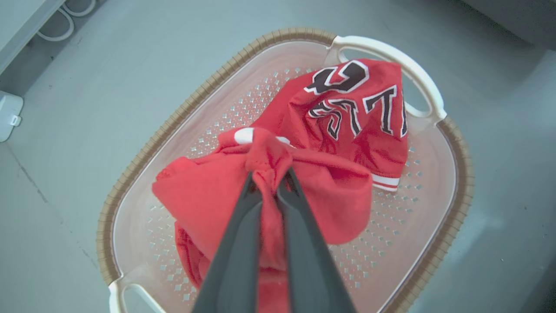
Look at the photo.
Depth-wise, the spot at [436, 218] or the spot at [503, 291]: which comes first?
Answer:
spot at [436, 218]
What depth would a depth sensor at the camera report for the spot at [137, 161] in cm? No need to be exact. Digits only.
Answer:
18
depth of the spot at [347, 51]
Measure in cm. No need to be exact. Digits only.
Answer:
20
What depth would a depth sensor at the camera report for the spot at [119, 137] in cm? No need to be exact. Digits only.
Answer:
36
Tell me the distance from the viewpoint to the spot at [470, 44]. Measure in cm. No need to be exact. Digits only.
Answer:
33
Straight-line distance, the spot at [503, 291] to the spot at [180, 78] in cm? No need to be exact. Digits only.
Answer:
58
